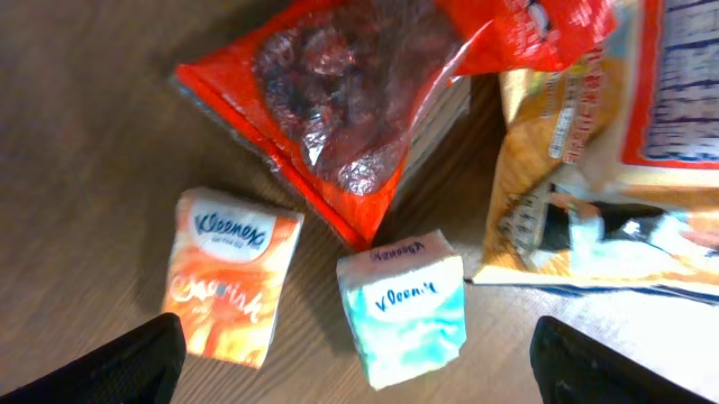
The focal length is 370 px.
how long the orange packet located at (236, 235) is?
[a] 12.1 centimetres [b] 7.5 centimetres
b
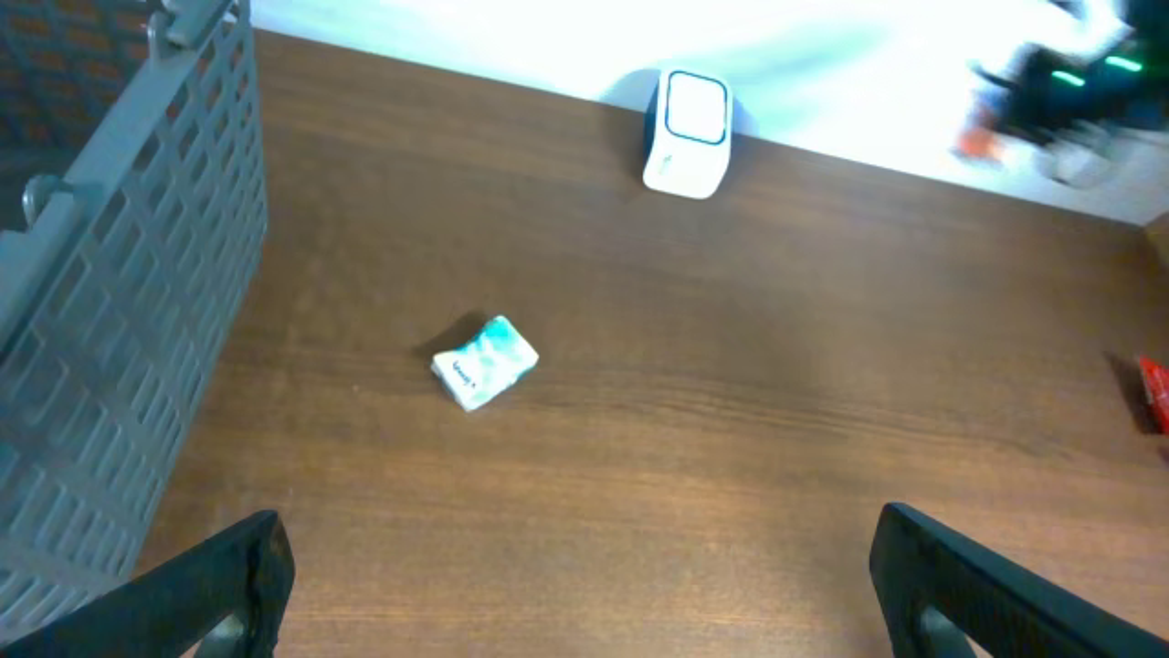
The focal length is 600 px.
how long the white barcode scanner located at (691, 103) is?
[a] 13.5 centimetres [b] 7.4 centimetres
a
